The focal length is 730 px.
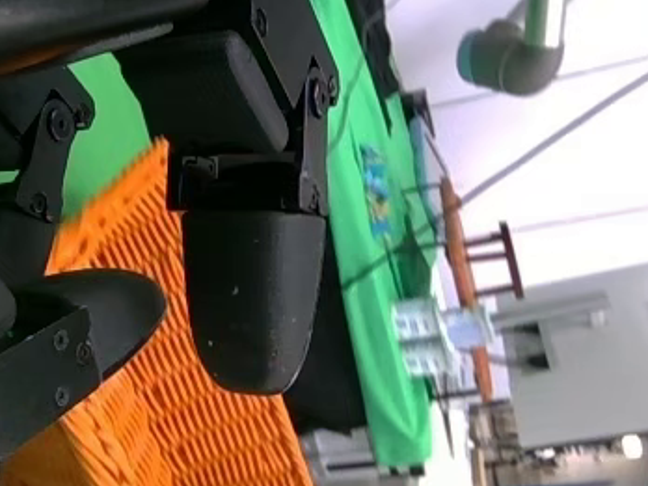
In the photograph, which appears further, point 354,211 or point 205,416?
point 354,211

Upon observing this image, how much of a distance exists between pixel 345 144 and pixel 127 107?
0.431 metres

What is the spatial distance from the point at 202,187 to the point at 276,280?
22 mm

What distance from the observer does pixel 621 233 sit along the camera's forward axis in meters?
2.123

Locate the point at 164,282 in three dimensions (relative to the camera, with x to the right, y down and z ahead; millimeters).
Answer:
(-94, 23, 424)

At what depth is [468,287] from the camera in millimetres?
1050

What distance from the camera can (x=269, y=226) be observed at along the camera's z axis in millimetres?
126

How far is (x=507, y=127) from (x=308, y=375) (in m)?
1.350

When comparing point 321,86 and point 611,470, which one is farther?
point 611,470

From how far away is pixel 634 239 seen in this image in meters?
2.130

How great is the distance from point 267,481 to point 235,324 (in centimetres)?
37.2

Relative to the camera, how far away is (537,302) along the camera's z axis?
157.4cm

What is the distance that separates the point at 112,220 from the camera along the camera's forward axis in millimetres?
301

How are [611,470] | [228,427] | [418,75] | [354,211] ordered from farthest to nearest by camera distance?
[611,470] > [418,75] > [354,211] > [228,427]

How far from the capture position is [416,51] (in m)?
1.985

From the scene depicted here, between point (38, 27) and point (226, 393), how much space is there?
40.4 centimetres

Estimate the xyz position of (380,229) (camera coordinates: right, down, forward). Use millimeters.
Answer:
(71, -18, 964)

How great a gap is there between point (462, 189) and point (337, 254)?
1.380 m

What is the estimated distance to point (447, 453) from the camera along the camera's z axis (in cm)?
145.7

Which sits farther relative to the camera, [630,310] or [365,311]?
[630,310]

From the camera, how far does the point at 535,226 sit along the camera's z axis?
7.028 feet

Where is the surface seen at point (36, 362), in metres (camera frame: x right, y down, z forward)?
(-0.041, 0.017, 0.101)

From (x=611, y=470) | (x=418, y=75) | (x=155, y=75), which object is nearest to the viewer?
(x=155, y=75)
